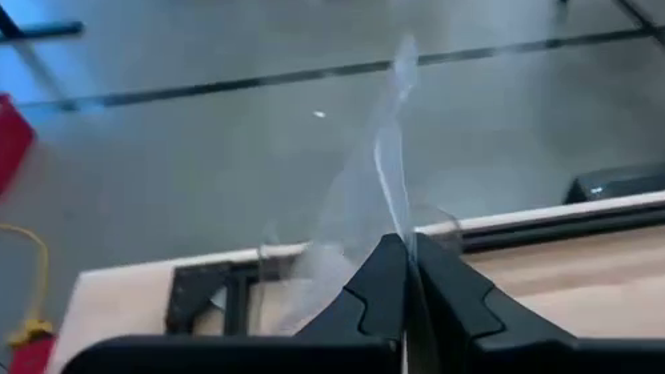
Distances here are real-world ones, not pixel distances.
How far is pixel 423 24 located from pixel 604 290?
210.1cm

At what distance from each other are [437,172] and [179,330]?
4.265ft

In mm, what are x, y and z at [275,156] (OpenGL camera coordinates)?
(-227, 124, -1766)

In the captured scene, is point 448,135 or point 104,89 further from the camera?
point 104,89

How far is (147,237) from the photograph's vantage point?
1.58m

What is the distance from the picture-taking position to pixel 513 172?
1.54 meters

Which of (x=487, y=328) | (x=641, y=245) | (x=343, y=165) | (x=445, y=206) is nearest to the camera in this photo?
(x=487, y=328)

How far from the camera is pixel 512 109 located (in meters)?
1.76

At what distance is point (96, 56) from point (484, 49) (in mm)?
2057

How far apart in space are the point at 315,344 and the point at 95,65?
107.38 inches

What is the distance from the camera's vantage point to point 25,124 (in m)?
1.97

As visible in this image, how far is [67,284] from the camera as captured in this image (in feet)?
4.90

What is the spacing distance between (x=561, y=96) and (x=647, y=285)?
1.60 m

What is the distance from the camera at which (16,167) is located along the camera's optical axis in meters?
1.89

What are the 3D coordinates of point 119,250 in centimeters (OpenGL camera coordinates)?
(-73.6, -22.1, -155.8)

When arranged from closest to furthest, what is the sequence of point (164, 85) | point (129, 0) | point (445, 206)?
point (445, 206), point (164, 85), point (129, 0)

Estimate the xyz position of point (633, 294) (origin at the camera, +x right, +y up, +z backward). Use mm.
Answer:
(296, -107, -400)

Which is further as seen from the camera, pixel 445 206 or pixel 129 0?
pixel 129 0

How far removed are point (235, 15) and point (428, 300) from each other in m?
2.73

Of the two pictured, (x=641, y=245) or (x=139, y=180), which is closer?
(x=641, y=245)

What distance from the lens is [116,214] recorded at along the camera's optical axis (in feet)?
5.47

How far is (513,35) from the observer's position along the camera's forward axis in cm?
209.8

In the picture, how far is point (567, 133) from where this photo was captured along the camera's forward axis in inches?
64.04
